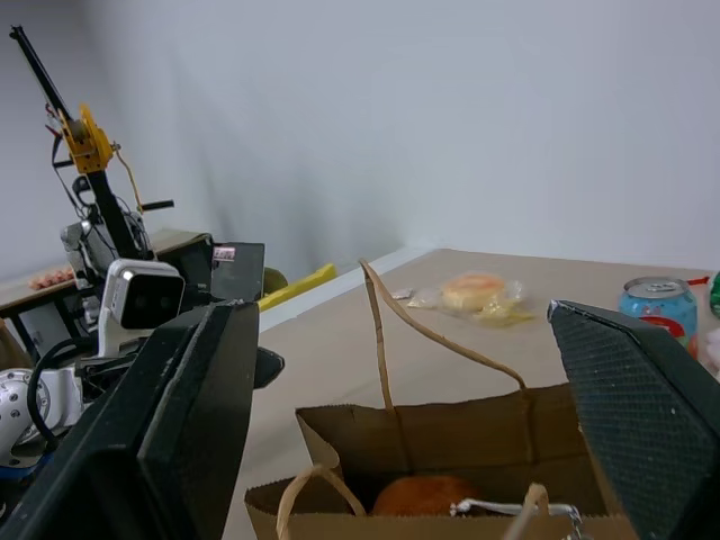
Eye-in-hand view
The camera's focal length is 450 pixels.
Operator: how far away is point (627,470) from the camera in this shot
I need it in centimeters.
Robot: 7.5
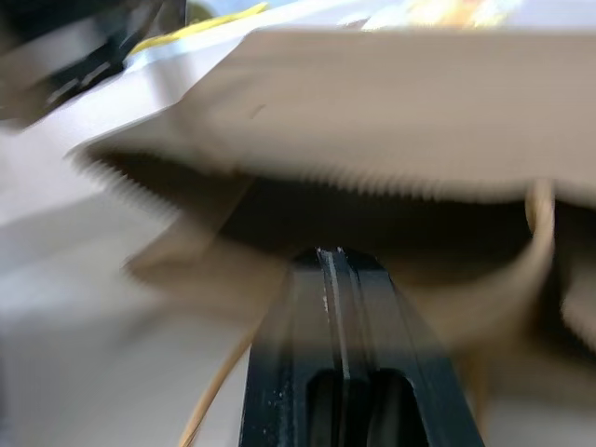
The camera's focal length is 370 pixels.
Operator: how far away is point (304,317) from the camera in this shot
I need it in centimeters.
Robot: 6.3
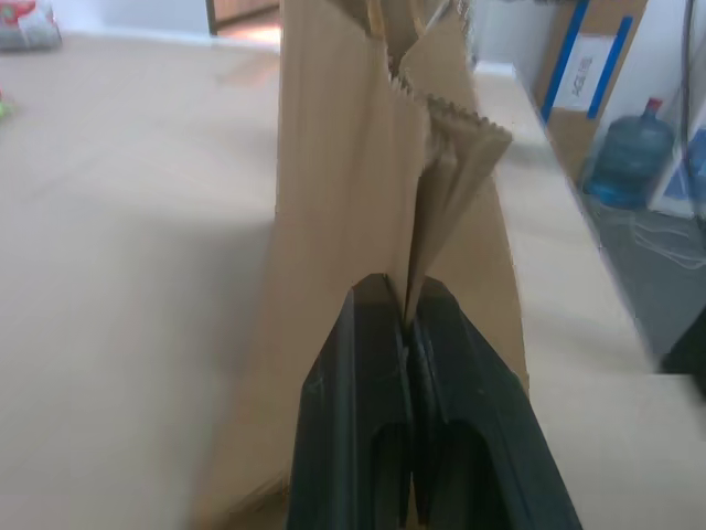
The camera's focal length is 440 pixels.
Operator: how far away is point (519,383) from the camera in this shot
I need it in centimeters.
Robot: 6.6
